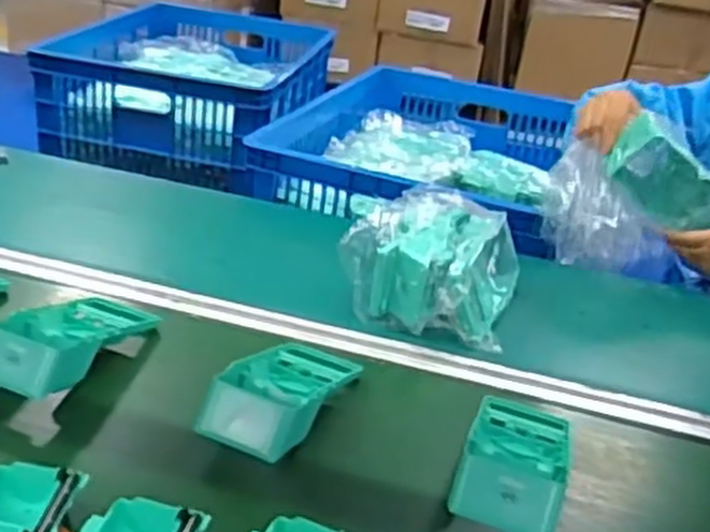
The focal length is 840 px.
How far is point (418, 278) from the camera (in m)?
0.922
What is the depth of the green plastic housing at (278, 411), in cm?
74.9
